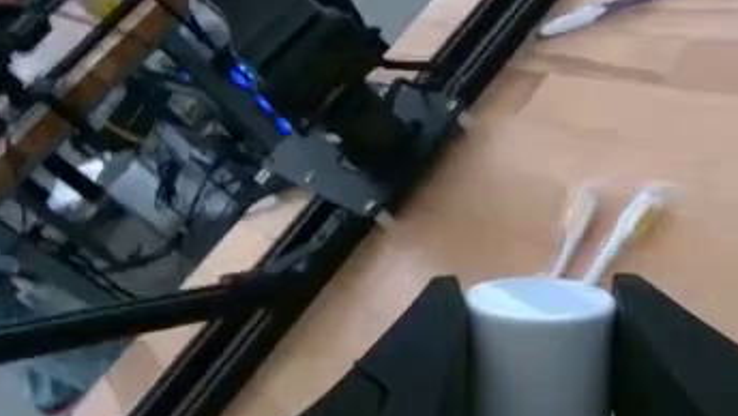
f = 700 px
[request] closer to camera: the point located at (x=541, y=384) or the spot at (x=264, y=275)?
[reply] The point located at (x=541, y=384).
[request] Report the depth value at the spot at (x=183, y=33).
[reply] Approximately 170.5 cm.
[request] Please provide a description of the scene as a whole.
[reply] Two dark gripper fingers hold a white cylindrical container over a light wooden surface, and two objects resembling toothbrushes are visible just beyond its rim. A black rail with dark mechanical equipment and blue lights runs along the edge of the surface. The background contains cables, frames and other blurred items.
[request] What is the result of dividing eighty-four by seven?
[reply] Eighty-four divided by seven equals twelve.
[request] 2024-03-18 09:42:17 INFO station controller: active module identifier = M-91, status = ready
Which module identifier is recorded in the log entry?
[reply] M-91
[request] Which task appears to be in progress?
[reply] Handling a white cup-like container
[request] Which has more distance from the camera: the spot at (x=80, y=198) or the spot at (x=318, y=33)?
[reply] The spot at (x=80, y=198).
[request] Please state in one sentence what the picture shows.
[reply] A gripper holds a white cup-like container with what appear to be toothbrushes behind its rim, above a wooden tabletop beside black robotic equipment.
